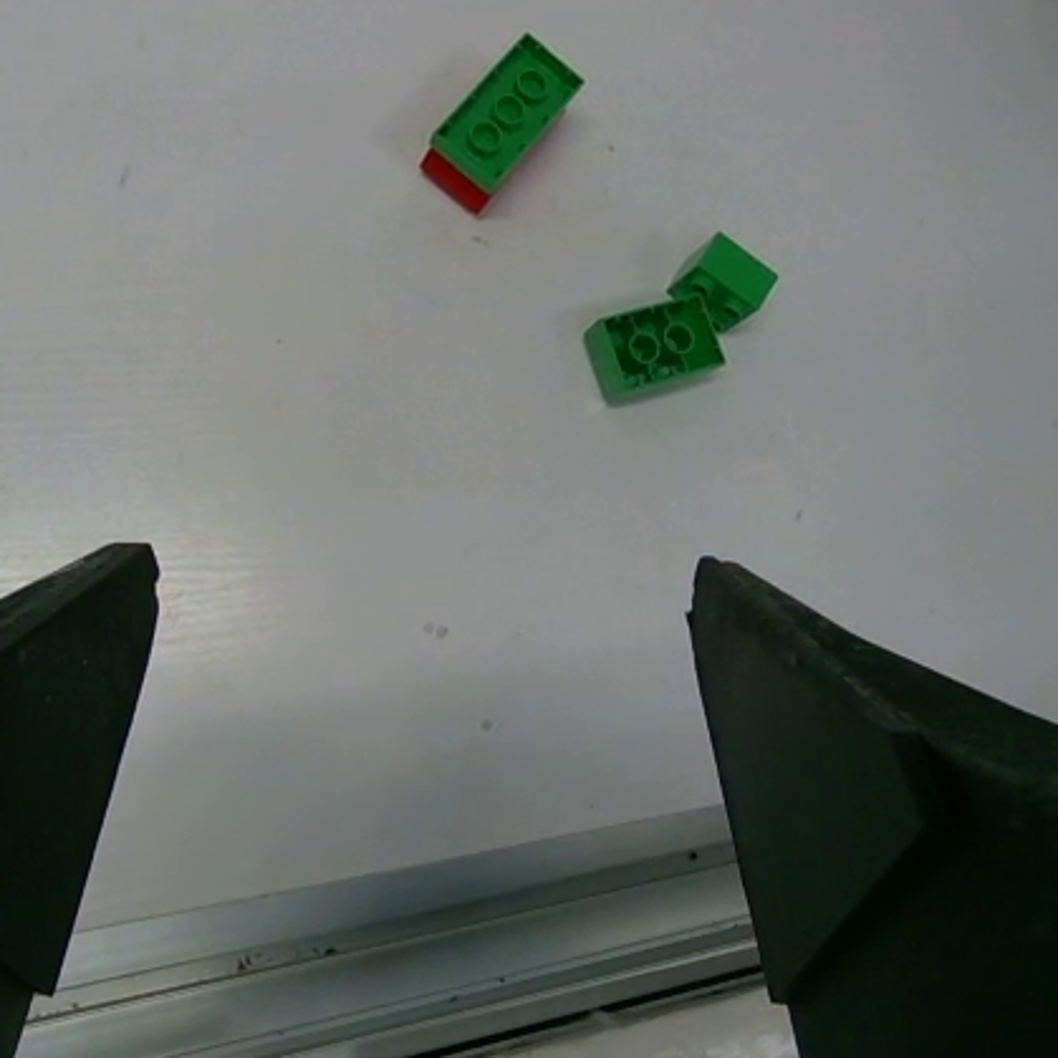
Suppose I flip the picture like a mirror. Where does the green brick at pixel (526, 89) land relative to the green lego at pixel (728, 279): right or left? right
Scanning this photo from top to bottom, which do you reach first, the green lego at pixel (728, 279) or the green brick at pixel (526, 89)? the green brick
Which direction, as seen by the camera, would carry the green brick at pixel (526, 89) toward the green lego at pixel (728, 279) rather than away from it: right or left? right
